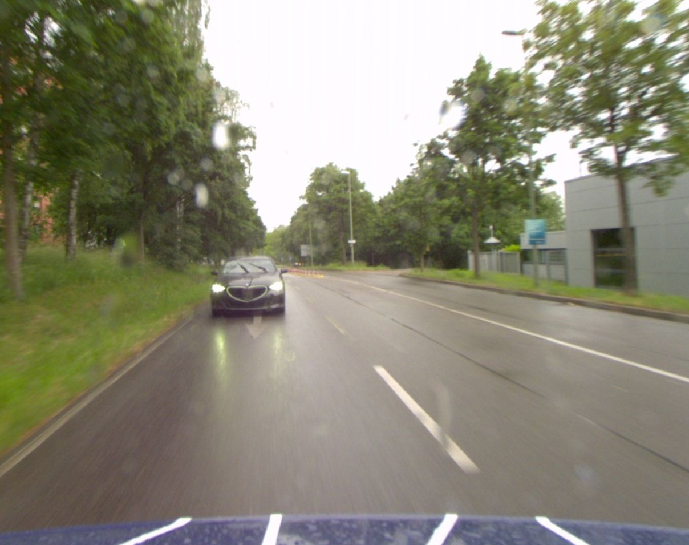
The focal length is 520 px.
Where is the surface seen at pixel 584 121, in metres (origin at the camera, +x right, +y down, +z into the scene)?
(6.52, -4.22, 15.31)

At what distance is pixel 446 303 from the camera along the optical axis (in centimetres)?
1621

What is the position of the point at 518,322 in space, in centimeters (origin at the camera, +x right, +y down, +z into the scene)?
(373, 107, 1215)

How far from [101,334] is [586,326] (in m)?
9.99

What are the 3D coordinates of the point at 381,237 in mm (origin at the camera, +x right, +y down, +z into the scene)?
(4097, -4498, 66020)

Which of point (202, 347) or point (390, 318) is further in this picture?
point (390, 318)

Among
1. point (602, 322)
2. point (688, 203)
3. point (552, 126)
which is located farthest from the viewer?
point (688, 203)

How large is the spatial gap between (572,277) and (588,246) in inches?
87.7

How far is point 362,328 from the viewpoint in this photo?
1125cm

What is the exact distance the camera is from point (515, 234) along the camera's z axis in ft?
157

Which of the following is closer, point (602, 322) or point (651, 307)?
point (602, 322)

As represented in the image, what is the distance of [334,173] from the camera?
169 ft

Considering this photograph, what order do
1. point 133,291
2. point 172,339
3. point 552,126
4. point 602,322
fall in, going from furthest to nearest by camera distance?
point 133,291 > point 552,126 > point 602,322 > point 172,339

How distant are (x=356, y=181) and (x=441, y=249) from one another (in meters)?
10.9

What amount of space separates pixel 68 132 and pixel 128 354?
6.69 metres

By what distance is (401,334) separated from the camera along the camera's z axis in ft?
34.5

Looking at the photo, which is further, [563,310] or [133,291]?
[133,291]

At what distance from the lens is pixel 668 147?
12.6 meters

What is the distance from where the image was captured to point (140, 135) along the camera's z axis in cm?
1134

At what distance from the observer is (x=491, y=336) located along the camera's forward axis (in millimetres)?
10071

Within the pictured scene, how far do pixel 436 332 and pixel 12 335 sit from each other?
26.4 feet

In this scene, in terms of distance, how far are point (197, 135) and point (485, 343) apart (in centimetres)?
1605

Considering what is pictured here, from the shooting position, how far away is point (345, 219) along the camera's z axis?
53.0 meters
